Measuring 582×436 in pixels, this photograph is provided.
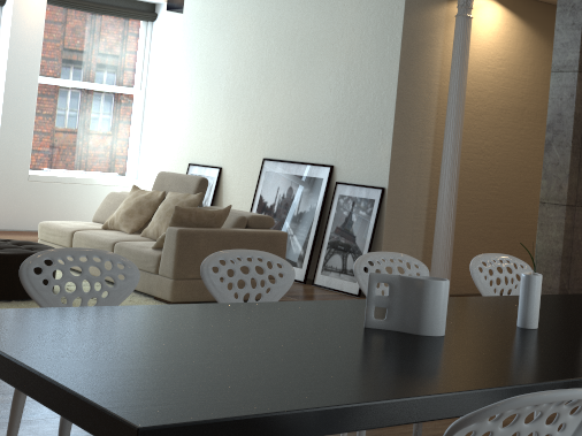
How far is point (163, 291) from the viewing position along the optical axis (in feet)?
25.7

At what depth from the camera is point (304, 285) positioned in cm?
961

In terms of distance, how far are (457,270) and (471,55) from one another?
2069mm

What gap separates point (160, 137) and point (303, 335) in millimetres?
10733

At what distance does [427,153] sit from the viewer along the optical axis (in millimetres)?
9374

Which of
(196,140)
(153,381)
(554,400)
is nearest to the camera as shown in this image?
(554,400)

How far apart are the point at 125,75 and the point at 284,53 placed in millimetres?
3555

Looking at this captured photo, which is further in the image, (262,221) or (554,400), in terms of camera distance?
(262,221)

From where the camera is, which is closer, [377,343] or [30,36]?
[377,343]

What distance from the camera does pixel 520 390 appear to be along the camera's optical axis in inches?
96.3

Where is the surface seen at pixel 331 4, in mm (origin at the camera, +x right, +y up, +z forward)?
(395, 2099, 9905)

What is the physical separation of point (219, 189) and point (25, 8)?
3238mm

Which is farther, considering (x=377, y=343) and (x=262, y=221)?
(x=262, y=221)

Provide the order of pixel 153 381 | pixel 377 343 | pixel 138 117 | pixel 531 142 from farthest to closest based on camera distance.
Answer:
pixel 138 117
pixel 531 142
pixel 377 343
pixel 153 381

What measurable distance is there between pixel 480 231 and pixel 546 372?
24.1ft

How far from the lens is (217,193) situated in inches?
451

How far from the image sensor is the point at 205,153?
11.7 meters

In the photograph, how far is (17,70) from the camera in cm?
1222

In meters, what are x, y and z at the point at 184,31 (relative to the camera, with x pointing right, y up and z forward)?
(-1.27, 2.23, 12.23)

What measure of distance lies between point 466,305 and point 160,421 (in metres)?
2.04

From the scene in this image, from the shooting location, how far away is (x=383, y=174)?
9188 mm

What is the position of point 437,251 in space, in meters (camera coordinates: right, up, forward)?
(1.32, -0.30, 9.17)

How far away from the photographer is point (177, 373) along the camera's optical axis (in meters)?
2.31
